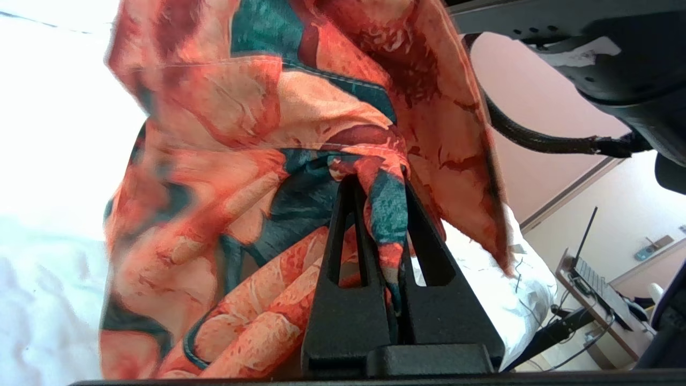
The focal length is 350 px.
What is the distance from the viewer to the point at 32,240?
0.39 meters

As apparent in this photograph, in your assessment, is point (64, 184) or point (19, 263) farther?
point (64, 184)

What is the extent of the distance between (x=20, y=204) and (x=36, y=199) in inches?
0.71

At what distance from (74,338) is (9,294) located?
0.265 feet

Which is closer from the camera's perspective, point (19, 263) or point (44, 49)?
point (19, 263)

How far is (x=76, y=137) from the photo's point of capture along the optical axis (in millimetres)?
528

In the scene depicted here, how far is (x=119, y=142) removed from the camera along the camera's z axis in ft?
1.89

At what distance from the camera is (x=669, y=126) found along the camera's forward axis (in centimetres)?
14.0

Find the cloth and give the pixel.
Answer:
(257, 124)

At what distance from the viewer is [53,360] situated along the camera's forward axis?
1.006 feet

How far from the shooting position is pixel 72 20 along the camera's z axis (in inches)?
27.05

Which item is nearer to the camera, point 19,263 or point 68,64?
point 19,263

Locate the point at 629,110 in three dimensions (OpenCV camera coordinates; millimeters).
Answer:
(117, -35, 140)

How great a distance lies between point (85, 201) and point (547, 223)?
2974 millimetres

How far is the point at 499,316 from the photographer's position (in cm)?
101.2

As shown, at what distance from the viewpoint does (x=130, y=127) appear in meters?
0.62

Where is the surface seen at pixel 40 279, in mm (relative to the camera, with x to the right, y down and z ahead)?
(-324, 88, 365)

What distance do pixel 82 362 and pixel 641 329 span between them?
149.5 cm
